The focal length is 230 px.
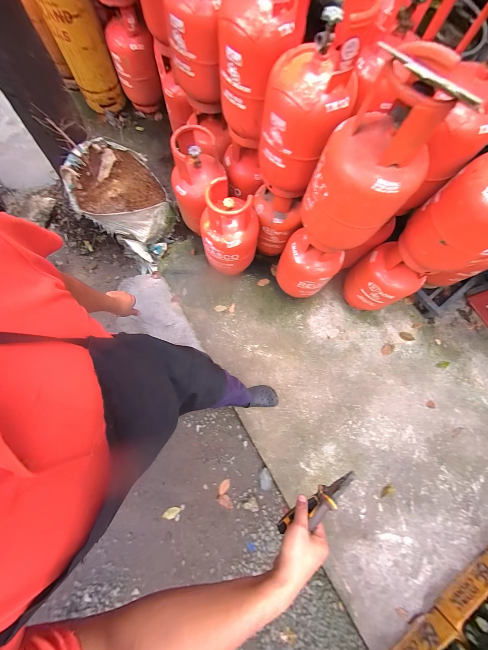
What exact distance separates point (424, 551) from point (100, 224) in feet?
7.72

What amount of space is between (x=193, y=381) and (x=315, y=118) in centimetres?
89.0

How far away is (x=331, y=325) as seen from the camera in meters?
1.43

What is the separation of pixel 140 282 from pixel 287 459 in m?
1.34

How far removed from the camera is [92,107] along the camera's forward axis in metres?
1.55

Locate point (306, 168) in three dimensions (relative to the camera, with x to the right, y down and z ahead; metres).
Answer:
(0.235, -0.592, 0.859)

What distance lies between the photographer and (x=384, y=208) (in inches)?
27.11

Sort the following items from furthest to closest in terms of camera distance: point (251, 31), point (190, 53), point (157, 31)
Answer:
1. point (157, 31)
2. point (190, 53)
3. point (251, 31)

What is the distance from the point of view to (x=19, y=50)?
770mm

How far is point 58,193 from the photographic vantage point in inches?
54.78

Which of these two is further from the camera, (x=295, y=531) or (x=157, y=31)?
(x=157, y=31)

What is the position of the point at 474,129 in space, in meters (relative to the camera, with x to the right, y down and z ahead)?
(0.657, -0.557, 0.647)

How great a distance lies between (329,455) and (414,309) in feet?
3.46

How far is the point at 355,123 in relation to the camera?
2.090 feet

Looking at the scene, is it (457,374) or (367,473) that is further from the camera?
(457,374)

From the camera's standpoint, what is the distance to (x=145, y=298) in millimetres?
1382

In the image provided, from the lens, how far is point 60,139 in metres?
0.96

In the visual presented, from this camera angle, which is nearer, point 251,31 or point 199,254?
point 251,31

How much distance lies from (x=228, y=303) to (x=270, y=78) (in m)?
0.97

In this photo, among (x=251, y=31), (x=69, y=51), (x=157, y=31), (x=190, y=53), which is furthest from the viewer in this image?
(x=69, y=51)

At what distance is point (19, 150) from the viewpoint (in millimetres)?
1446

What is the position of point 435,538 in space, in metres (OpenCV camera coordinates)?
(0.969, 1.082, 1.146)

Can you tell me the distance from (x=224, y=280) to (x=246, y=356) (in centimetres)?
50.4
